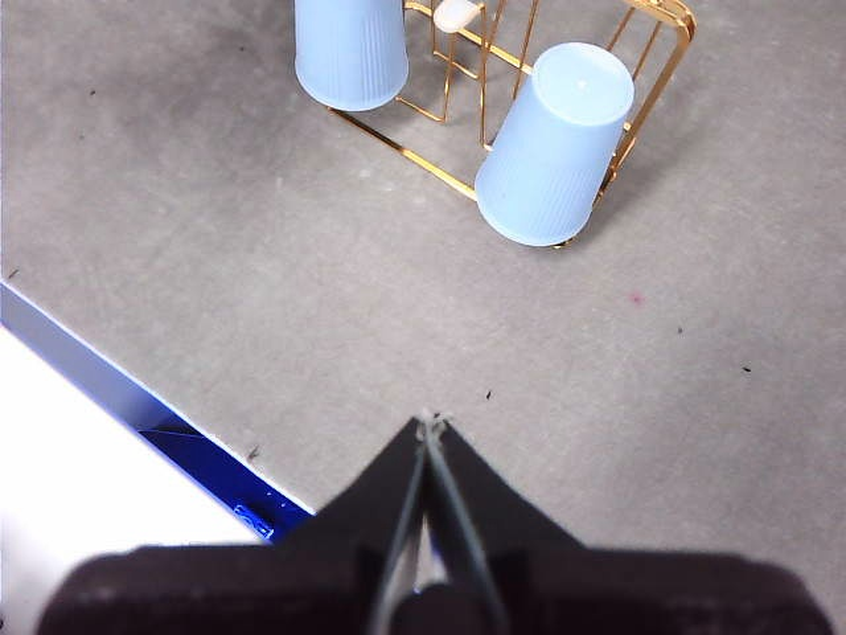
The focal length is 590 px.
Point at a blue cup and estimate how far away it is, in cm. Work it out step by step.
Position in the image: (538, 179)
Opposite edges: (512, 238), (606, 50)
Apparent size = sqrt((606 - 512)^2 + (238 - 50)^2) = 210 px
Actual size ≈ 12.6 cm
Distance from the camera = focal length * actual size / apparent size = 590 * 12.6 / 210 = 35.4 cm
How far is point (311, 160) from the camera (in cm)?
46.0
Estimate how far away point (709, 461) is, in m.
0.406
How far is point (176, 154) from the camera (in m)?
0.456
